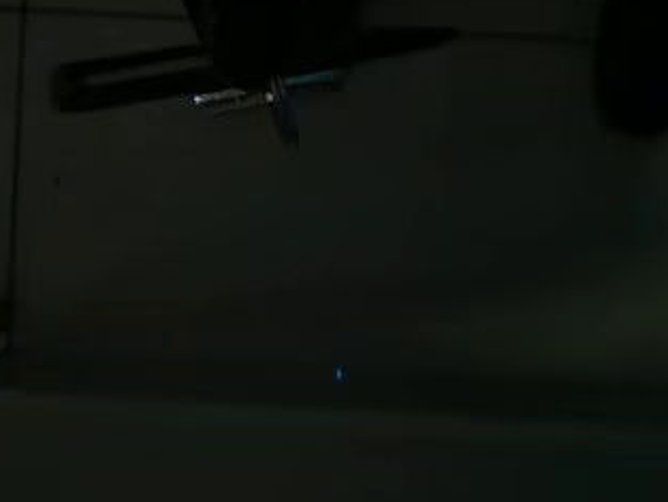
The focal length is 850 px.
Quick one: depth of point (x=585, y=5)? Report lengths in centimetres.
Approx. 66.2 centimetres
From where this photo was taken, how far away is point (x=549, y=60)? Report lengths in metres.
Approx. 0.666 metres
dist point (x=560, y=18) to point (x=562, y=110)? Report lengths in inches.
Approx. 2.8 inches
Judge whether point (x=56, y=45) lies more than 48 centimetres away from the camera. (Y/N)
Y
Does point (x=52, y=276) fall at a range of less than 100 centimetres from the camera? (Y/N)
Y
